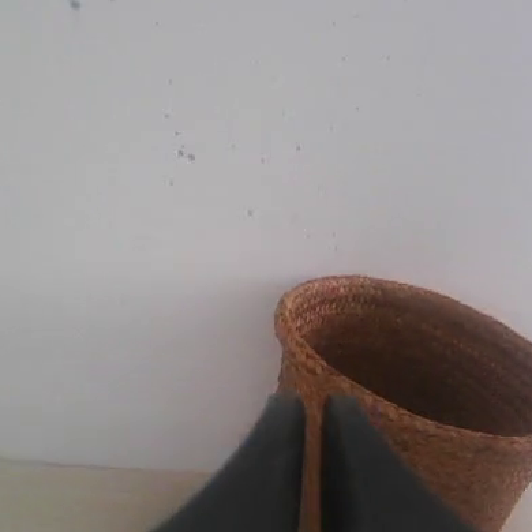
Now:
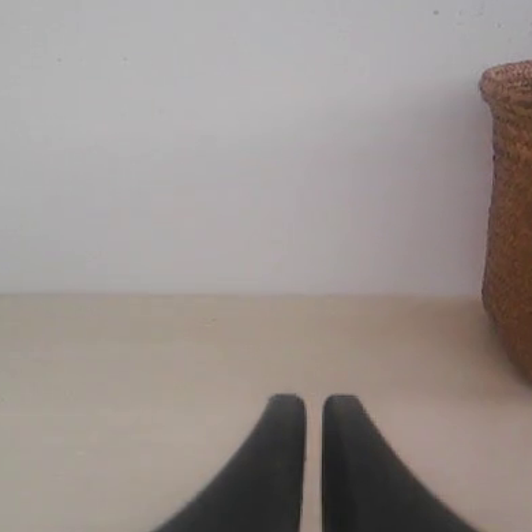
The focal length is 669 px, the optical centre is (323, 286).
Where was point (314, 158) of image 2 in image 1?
[104, 330]
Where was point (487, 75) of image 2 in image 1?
[282, 310]
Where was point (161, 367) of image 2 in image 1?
out of view
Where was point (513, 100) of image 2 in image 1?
[298, 359]
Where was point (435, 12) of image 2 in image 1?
[248, 219]
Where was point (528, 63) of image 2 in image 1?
[327, 280]
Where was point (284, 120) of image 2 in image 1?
[76, 289]
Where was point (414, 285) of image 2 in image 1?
[192, 459]
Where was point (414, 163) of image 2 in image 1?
[208, 347]
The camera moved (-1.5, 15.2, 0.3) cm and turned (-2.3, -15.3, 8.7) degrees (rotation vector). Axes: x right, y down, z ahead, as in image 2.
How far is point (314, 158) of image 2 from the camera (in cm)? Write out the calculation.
Match in image 1: (104, 330)
Lens distortion: small
Without the rotation = (104, 330) rotated by (2.3, 15.3, -8.7) degrees = (296, 319)
Parallax in y = 319 - 158 = 161 px
Pixels from centre = 319 - 286 = 33 px
Depth = (focal length * move down - pixels from centre * move ahead) / parallax = (669 * 15.2 - 33 * 0.3) / 161 = (10168.8 - 9.9) / 161 = 10158.9 / 161 = 63.1 cm
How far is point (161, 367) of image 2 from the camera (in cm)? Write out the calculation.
Match in image 1: out of view, so can't triangulate
Estimated depth ~ 56.0 cm
